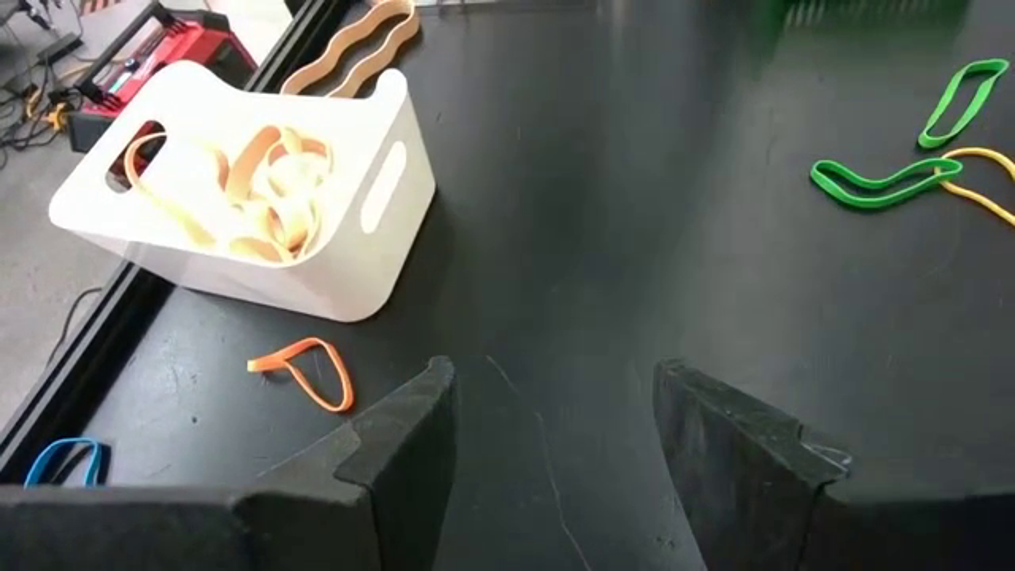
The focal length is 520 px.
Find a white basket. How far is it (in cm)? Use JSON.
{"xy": [337, 284], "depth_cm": 27.3}
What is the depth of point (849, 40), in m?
0.349
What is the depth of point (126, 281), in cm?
34.6
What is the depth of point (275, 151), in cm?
37.0
